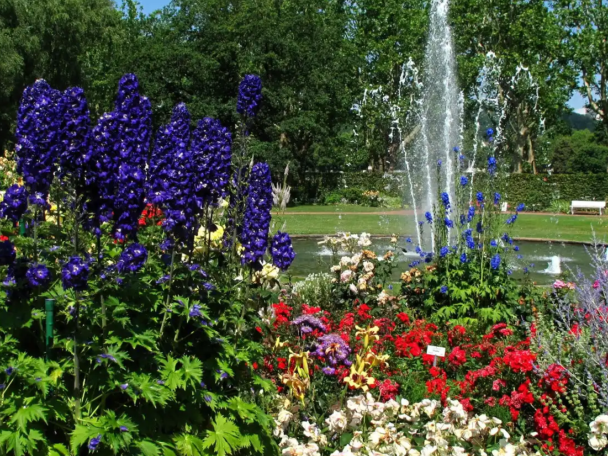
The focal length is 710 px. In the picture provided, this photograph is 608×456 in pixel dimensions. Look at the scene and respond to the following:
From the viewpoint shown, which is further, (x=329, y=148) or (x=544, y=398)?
(x=329, y=148)

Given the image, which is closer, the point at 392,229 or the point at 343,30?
the point at 392,229

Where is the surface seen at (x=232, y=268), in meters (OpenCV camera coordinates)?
(-0.44, 0.25, 4.41)

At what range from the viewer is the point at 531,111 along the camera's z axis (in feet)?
143

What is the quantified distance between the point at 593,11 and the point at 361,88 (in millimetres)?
14146

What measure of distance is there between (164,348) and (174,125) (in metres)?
1.19

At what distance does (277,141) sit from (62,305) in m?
34.8

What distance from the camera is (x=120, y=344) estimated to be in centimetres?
291

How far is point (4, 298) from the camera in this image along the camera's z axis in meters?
3.24

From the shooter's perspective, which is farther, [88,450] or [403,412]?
[403,412]

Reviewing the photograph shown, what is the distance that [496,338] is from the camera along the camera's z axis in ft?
20.8

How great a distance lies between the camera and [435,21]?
31.6 metres

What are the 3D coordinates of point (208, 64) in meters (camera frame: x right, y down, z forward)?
(-4.81, -8.24, 35.64)

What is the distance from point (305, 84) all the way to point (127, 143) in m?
35.3

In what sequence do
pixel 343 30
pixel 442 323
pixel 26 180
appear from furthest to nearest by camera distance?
pixel 343 30 → pixel 442 323 → pixel 26 180

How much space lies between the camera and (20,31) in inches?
1032

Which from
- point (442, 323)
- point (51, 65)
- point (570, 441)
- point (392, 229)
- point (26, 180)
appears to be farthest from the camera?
point (51, 65)

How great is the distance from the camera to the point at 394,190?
3673 centimetres

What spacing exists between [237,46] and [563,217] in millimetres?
18098

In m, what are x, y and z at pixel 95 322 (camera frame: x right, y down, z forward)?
(-0.90, 0.41, 3.08)

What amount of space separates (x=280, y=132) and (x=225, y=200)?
104 ft

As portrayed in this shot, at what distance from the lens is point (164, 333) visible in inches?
132

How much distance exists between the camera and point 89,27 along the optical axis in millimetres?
28010
